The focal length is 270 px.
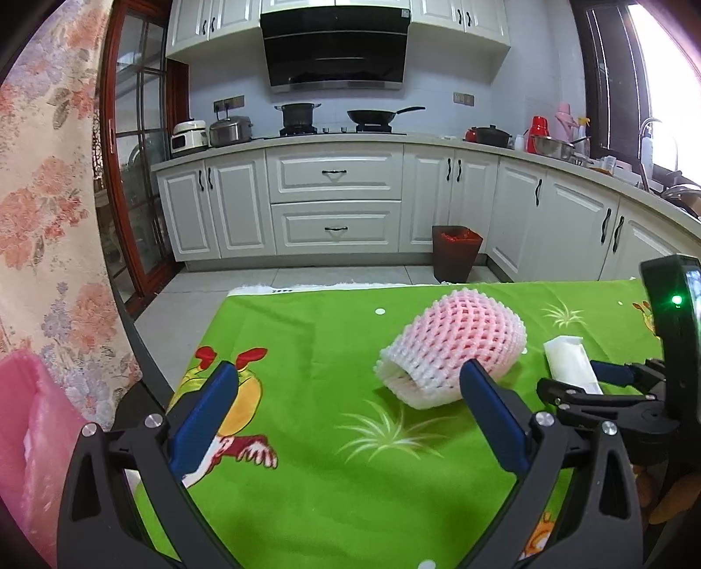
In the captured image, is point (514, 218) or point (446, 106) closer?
point (514, 218)

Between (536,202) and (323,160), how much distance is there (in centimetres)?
110.0

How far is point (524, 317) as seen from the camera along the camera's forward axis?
0.26 metres

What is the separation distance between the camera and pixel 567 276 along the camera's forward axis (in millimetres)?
851

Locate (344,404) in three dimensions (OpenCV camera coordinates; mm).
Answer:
(-4, 84, 182)

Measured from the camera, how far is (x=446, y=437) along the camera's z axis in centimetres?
15.4

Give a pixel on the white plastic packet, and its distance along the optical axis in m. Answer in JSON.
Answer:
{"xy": [568, 357], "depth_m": 0.170}

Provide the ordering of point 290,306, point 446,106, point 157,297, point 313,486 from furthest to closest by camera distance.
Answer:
point 446,106, point 157,297, point 290,306, point 313,486

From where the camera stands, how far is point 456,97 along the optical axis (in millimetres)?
1520

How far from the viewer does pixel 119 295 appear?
15.57 inches

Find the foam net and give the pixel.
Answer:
(456, 346)

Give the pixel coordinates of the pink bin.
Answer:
(26,442)

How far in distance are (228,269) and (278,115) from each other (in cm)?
114.5

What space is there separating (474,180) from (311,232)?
1.00 m

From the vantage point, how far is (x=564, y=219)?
836 mm

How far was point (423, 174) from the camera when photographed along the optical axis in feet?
4.43

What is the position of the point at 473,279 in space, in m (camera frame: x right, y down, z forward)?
(0.745, -0.054, 1.504)

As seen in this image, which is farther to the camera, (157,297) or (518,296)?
(157,297)

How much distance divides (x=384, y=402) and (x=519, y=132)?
189.2cm

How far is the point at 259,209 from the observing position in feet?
4.73
